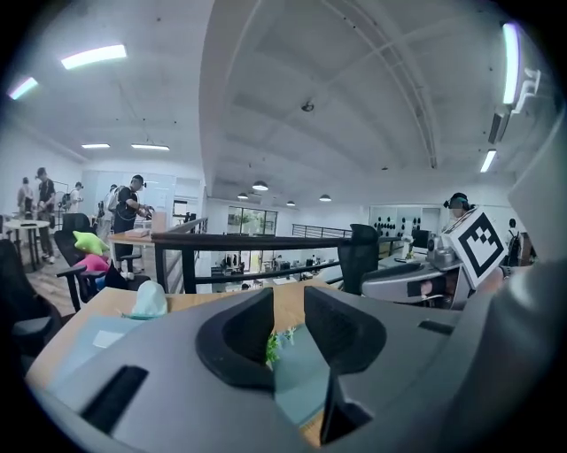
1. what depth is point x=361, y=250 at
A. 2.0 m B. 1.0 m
B
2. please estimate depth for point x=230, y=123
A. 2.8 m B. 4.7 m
A
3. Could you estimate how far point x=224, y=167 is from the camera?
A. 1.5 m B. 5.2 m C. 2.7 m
B
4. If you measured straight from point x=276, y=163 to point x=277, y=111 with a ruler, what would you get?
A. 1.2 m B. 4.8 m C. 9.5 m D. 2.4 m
D
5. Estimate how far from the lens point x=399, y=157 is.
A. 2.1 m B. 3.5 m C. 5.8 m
B
